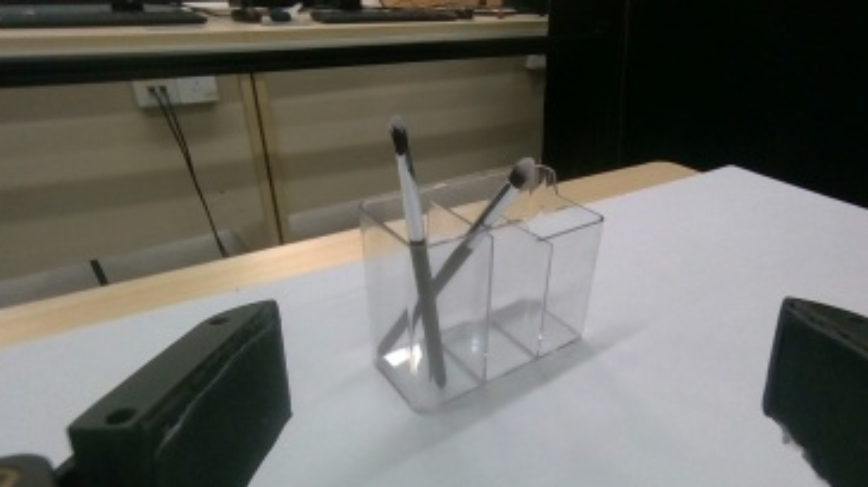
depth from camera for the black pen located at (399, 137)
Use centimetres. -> 19.7
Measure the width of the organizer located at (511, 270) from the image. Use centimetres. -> 13.2
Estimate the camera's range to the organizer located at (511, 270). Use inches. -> 10.5
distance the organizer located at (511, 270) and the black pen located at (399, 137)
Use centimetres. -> 9.7
